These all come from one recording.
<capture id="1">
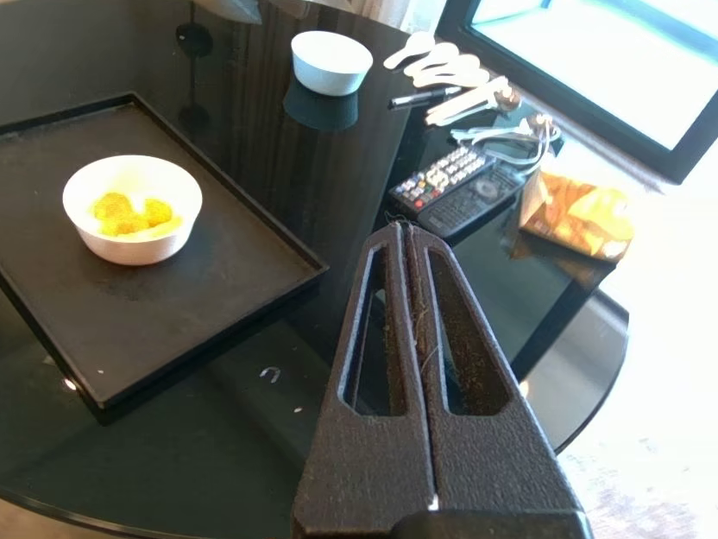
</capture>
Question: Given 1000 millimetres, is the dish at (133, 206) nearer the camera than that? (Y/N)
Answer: Y

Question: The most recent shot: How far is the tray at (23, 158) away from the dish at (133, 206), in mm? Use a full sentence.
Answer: Going straight from the tray at (23, 158) to the dish at (133, 206) covers 145 millimetres.

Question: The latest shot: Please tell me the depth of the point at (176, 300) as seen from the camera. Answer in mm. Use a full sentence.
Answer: The camera is separated from the point at (176, 300) by 499 millimetres.

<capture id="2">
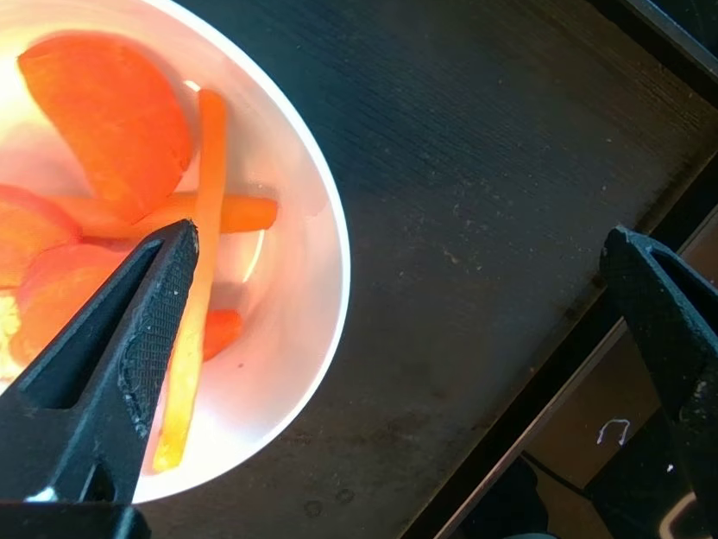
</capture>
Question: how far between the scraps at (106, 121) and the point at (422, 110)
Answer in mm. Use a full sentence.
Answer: The 3D distance between the scraps at (106, 121) and the point at (422, 110) comes to 79 millimetres.

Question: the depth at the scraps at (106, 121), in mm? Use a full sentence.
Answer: In this image, the depth of the scraps at (106, 121) is roughly 117 millimetres.

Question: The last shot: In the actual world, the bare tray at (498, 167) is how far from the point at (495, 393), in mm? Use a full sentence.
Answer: The distance separating the bare tray at (498, 167) and the point at (495, 393) is roughly 82 millimetres.

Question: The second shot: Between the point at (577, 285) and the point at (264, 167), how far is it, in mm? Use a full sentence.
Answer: From the point at (264, 167) to the point at (577, 285) it is 110 millimetres.

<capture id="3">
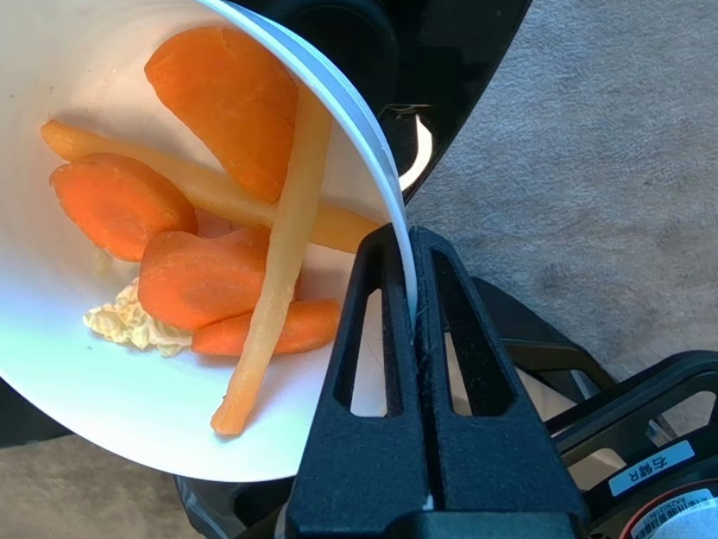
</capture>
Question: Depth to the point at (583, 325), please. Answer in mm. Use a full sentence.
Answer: The point at (583, 325) has a depth from the camera of 819 millimetres.

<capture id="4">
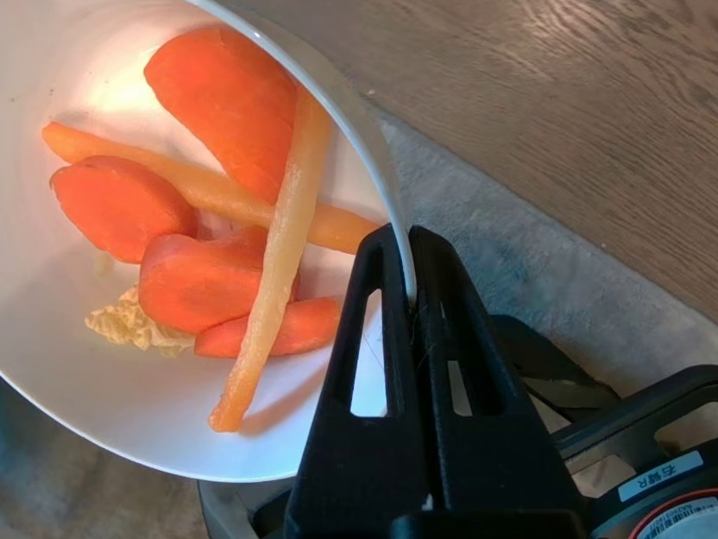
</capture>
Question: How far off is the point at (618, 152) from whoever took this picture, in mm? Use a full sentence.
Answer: The picture puts the point at (618, 152) at a depth of 675 millimetres.

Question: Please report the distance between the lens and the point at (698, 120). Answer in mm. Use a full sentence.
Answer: The distance between the camera and the point at (698, 120) comes out to 648 millimetres.

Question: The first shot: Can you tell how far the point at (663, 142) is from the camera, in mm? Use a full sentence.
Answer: Measured from the camera, the point at (663, 142) is 1888 millimetres away.

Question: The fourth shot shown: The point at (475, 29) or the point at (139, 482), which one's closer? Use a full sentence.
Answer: Of the point at (139, 482) and the point at (475, 29), the one in front from the camera's view is the point at (475, 29).

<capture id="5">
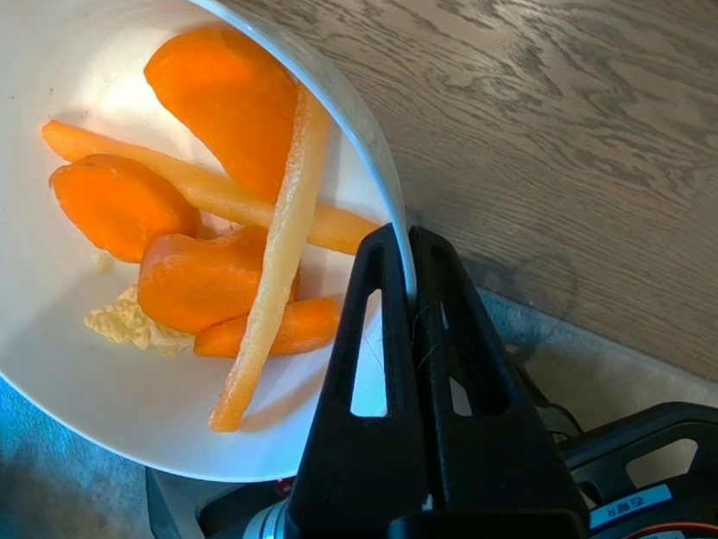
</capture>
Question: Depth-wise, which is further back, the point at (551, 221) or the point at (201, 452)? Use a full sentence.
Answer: Measured from the camera, the farther of the point at (551, 221) and the point at (201, 452) is the point at (551, 221).

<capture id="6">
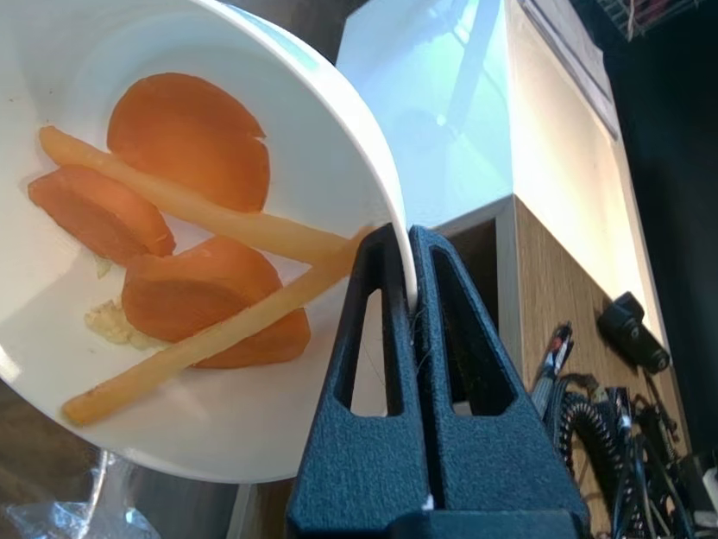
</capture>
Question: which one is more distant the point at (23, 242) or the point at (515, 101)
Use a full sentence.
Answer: Of the point at (23, 242) and the point at (515, 101), the one sitting further away is the point at (515, 101).

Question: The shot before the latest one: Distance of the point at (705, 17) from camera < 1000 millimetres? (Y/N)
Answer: Y

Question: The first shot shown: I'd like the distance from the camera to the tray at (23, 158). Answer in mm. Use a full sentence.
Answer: The range from the camera to the tray at (23, 158) is 579 millimetres.

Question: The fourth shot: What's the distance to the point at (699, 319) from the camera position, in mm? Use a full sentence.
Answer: The scene depth at the point at (699, 319) is 734 millimetres.

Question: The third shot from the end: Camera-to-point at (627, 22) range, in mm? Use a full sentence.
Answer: Looking through the camera, the point at (627, 22) is about 623 millimetres away.

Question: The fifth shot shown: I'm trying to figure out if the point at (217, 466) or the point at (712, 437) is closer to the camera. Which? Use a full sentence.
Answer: Of the two, the point at (217, 466) and the point at (712, 437), the one nearest the camera is the point at (217, 466).

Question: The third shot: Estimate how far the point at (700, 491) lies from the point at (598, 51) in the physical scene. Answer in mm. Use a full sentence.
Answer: A string stretched from the point at (598, 51) to the point at (700, 491) would measure 524 millimetres.

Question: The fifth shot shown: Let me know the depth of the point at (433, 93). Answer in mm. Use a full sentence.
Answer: Relative to the camera, the point at (433, 93) sits at a depth of 683 millimetres.

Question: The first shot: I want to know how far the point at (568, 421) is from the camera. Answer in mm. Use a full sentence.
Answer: The picture puts the point at (568, 421) at a depth of 518 millimetres.

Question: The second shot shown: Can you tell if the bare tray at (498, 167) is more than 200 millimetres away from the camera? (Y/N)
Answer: N

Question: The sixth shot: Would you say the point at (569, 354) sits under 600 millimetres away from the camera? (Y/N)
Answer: Y

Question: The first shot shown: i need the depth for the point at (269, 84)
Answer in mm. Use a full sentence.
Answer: Seen from the camera, the point at (269, 84) lies at a depth of 797 millimetres.

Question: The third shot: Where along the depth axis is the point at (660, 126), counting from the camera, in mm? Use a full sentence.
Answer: The picture puts the point at (660, 126) at a depth of 669 millimetres.

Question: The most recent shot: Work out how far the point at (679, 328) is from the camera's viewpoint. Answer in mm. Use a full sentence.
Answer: The point at (679, 328) appears at a camera distance of 747 millimetres.

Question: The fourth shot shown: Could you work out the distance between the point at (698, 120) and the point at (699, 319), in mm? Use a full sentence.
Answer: As the crow flies, the point at (698, 120) to the point at (699, 319) is 263 millimetres.

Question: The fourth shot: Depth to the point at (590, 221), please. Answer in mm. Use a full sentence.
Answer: From the lens, the point at (590, 221) is about 729 millimetres away.

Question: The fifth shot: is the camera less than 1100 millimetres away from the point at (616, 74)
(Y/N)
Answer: Y

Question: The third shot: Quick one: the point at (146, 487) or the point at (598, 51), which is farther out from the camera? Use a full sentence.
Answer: Comparing the point at (598, 51) with the point at (146, 487), the object at greater depth is the point at (146, 487).

